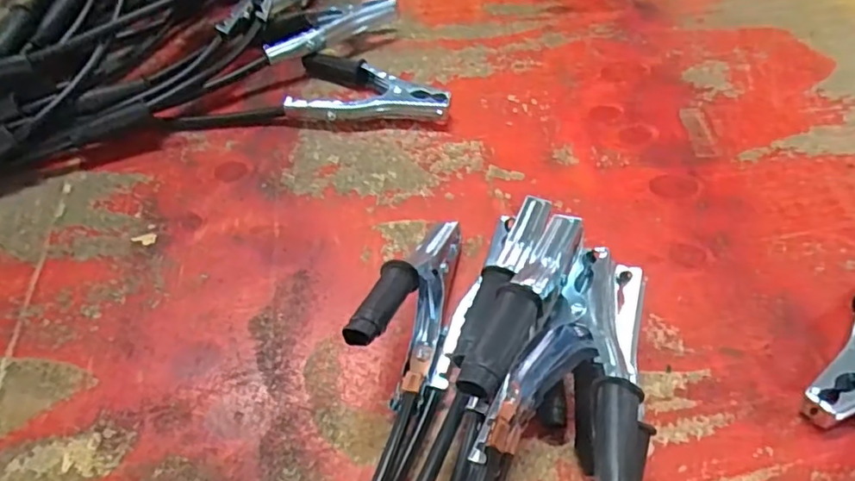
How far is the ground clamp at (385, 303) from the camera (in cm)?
35.4
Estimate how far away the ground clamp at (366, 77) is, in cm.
50.0
